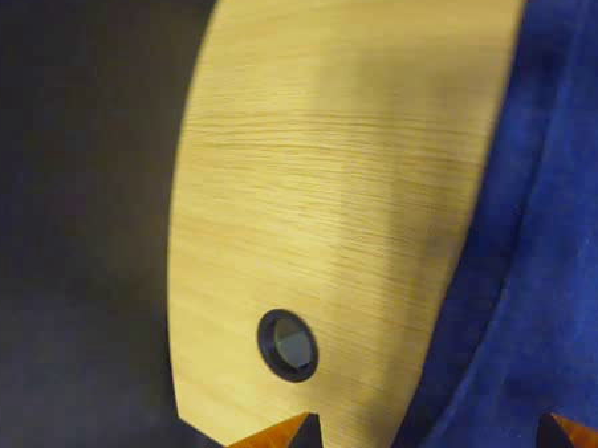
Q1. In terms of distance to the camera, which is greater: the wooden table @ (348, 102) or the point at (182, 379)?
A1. point at (182, 379)

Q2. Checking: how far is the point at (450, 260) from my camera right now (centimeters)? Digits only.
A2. 23.3

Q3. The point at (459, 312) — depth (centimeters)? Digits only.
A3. 22.3

